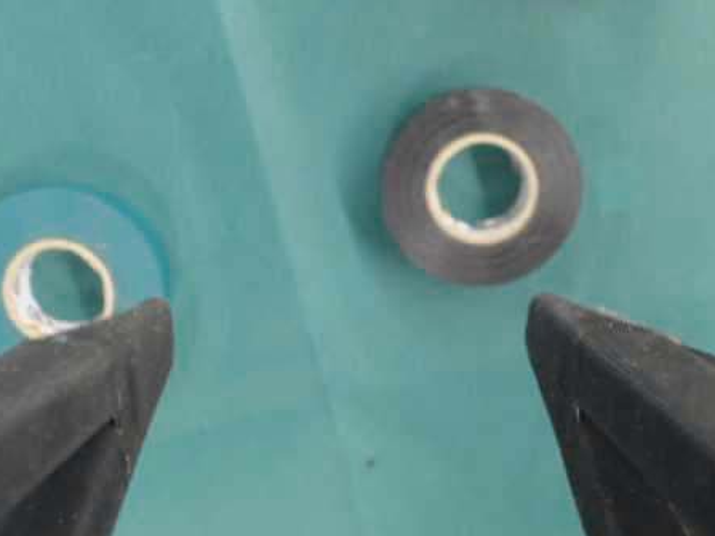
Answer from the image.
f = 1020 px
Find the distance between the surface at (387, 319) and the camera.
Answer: Roughly 367 mm.
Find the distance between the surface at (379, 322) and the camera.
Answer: Roughly 368 mm.
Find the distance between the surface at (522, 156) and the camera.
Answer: Roughly 339 mm.
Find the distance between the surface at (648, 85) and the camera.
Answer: Roughly 354 mm.
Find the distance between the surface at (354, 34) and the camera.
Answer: Roughly 347 mm.
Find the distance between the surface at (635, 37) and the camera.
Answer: Roughly 350 mm.
